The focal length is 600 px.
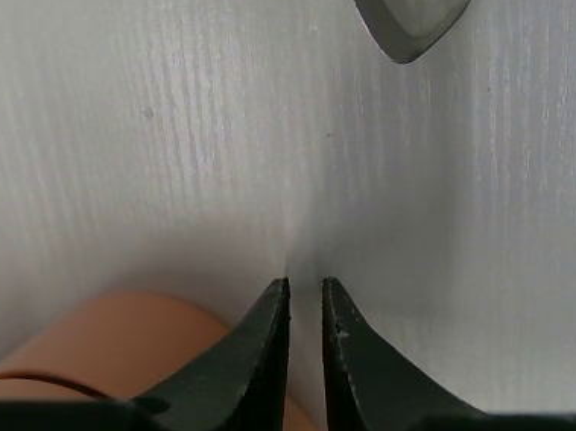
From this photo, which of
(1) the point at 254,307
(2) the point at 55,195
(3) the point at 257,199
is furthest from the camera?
(2) the point at 55,195

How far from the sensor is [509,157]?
12.2 cm

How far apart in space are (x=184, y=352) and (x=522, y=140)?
9.3 centimetres

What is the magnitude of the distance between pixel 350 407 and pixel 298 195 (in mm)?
71

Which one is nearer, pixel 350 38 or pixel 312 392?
pixel 350 38

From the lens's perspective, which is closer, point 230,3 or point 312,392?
point 230,3

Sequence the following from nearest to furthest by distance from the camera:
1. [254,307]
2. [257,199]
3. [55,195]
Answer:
[254,307], [257,199], [55,195]

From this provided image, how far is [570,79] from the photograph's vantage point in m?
0.112

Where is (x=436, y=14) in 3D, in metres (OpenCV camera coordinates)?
(0.029, -0.040, 0.115)

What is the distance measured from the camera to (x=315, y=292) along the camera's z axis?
152 millimetres

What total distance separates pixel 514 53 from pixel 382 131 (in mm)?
31

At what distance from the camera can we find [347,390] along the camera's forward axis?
8.3cm

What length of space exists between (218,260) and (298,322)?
27 mm

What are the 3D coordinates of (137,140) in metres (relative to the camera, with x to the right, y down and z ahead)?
(-0.037, -0.019, 0.150)

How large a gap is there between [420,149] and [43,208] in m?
0.106

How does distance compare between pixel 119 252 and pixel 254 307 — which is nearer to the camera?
pixel 254 307

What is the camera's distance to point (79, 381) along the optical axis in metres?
0.132

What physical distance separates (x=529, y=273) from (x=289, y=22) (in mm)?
77

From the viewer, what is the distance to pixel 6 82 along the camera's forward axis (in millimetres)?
156

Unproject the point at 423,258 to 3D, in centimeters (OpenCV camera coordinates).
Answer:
(3.2, 1.0, 13.8)

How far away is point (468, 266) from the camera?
0.135 m

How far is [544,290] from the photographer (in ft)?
0.431

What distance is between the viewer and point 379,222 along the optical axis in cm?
13.8
